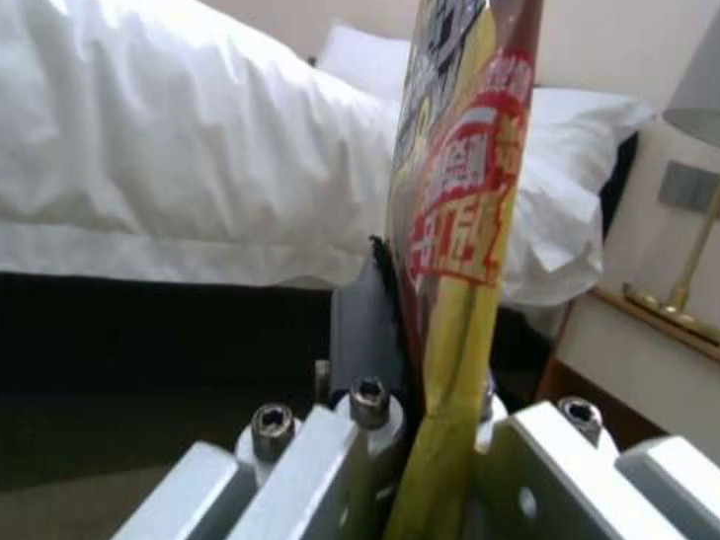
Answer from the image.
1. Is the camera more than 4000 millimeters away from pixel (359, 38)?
No
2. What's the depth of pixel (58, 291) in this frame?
507 millimeters
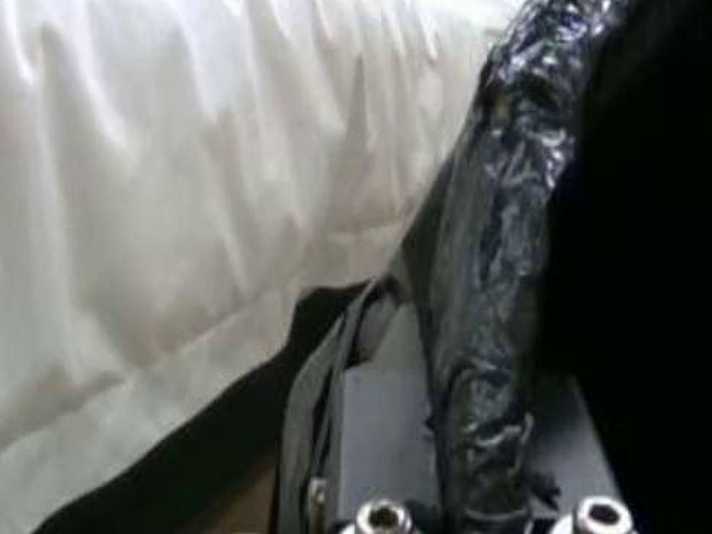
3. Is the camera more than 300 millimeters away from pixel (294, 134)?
Yes
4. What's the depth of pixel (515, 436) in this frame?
94 millimeters
